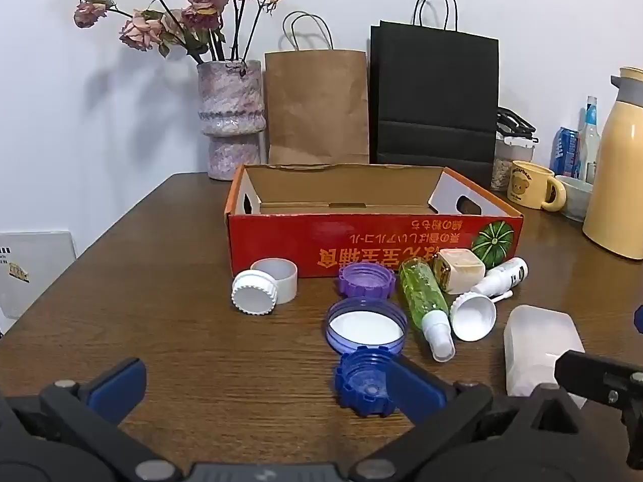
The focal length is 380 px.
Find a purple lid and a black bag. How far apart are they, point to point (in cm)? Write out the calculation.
Purple lid: pixel (366, 281), depth ≈ 34.8 cm
Black bag: pixel (434, 98), depth ≈ 63.0 cm
Difference across the image ≈ 41.3 cm
Depth difference = 63.0 - 34.8 = 28.2 cm
Straight-line distance = sqrt(difference across the image^2 + depth difference^2) = sqrt(41.3^2 + 28.2^2) = 50.0 cm
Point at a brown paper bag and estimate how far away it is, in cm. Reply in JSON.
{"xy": [315, 106], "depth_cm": 70.9}
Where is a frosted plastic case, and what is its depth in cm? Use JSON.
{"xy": [540, 351], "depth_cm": 20.9}
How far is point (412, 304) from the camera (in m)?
0.309
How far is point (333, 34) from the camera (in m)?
0.688
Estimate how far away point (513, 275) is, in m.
0.339
